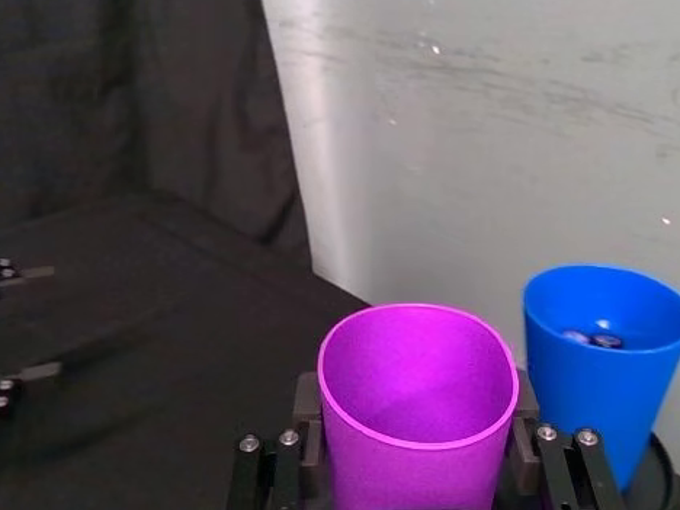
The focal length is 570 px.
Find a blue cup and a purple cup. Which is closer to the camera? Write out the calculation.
Blue cup: pixel (603, 361), depth ≈ 19.7 cm
Purple cup: pixel (416, 404), depth ≈ 17.5 cm
Compare the depths: 17.5 < 19.7
Closer: purple cup
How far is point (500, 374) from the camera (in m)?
0.154
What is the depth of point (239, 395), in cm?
43.3
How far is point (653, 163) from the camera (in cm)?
56.9
